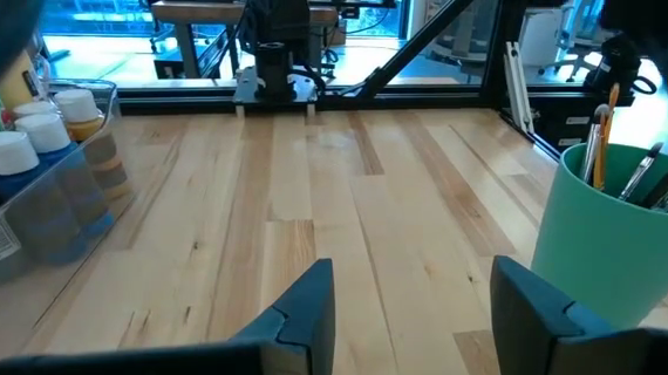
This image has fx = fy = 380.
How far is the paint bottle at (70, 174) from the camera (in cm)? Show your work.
Real size ~ 10.4 cm
Edges: (33, 115), (106, 230)
Apparent size = sqrt((106 - 33)**2 + (230 - 115)**2) = 136 px
Depth = focal length * real size / apparent size = 380 * 10.4 / 136 = 29.1 cm
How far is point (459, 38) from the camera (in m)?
2.543
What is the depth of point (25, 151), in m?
0.257
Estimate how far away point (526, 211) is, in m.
0.391
